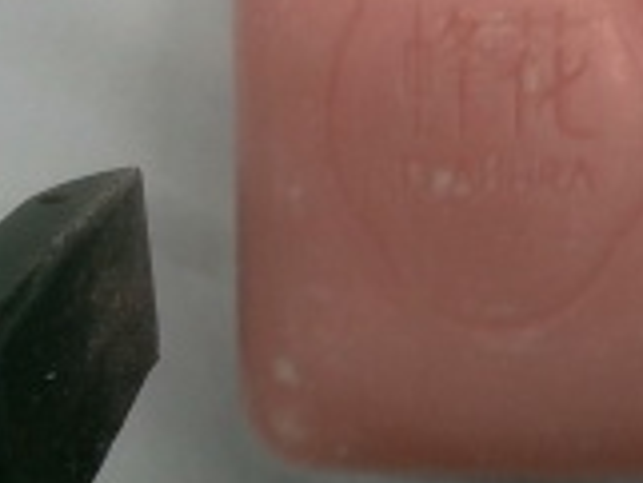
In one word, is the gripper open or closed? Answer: Open
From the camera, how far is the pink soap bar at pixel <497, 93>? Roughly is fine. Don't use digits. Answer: eight centimetres
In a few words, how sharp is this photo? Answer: Blurry and low resolution
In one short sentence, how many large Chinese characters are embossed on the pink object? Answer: There are two large Chinese characters.
